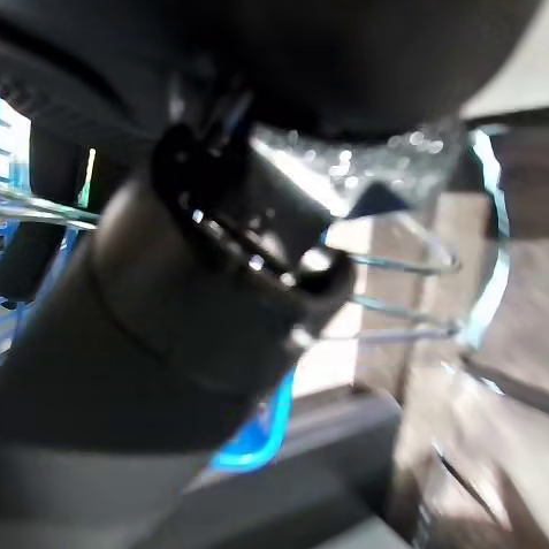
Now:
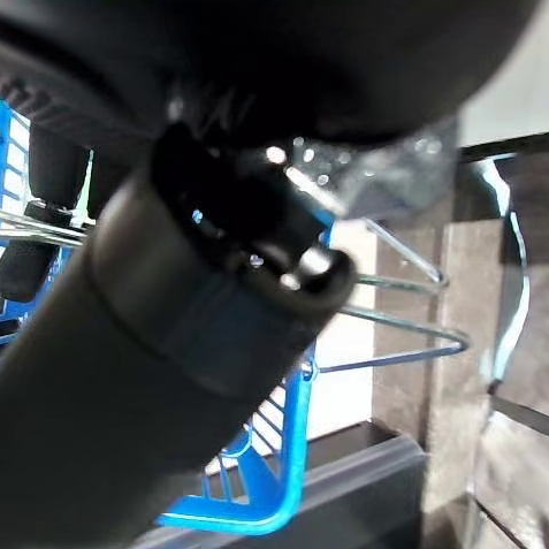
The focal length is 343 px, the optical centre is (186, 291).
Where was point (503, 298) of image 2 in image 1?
[484, 270]
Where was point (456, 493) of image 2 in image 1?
[424, 447]
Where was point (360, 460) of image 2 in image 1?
[342, 413]
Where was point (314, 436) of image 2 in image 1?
[299, 394]
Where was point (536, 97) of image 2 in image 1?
[537, 71]
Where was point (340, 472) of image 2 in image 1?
[324, 422]
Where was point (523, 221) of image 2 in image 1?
[507, 197]
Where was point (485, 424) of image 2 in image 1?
[457, 387]
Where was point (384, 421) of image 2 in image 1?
[364, 379]
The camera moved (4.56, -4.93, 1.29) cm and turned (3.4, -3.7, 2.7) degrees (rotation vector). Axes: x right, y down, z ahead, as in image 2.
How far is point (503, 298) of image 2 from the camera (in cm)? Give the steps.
Same point in image 1: (484, 270)
Lens distortion: small
With the camera's turn undone = (484, 270) rotated by (-3.4, 3.7, -2.7) degrees = (523, 274)
Shift in y = 274 - 298 = -24 px
Pixels from centre = 274 - 291 = -17 px
Depth = (focal length * move down - pixels from centre * move ahead) / shift = (343 * (-4.93) - (-17) * 1.29) / (-24) = (-1690.99 - (-21.93)) / (-24) = -1669.06 / (-24) = 69.5 cm
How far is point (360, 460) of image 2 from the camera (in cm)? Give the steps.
Same point in image 1: (342, 413)
Lens distortion: small
With the camera's turn undone = (342, 413) rotated by (-3.4, 3.7, -2.7) degrees = (380, 432)
Shift in y = 432 - 460 = -28 px
Pixels from centre = 432 - 291 = 141 px
Depth = (focal length * move down - pixels from centre * move ahead) / shift = (343 * (-4.93) - 141 * 1.29) / (-28) = (-1690.99 - 181.89) / (-28) = -1872.88 / (-28) = 66.9 cm
